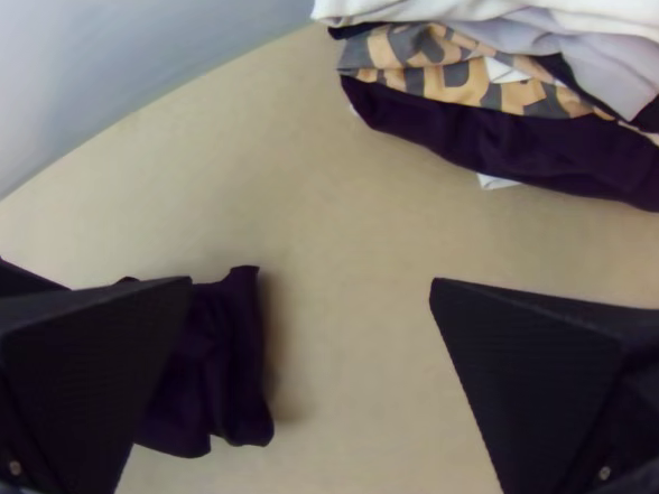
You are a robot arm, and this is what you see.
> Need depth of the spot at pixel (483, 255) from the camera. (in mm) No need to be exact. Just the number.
281
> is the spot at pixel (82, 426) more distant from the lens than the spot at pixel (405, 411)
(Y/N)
N.
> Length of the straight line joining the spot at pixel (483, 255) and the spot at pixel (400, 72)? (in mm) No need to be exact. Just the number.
151
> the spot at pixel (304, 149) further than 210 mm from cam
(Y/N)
Y.
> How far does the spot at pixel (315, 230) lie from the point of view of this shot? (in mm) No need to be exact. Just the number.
334
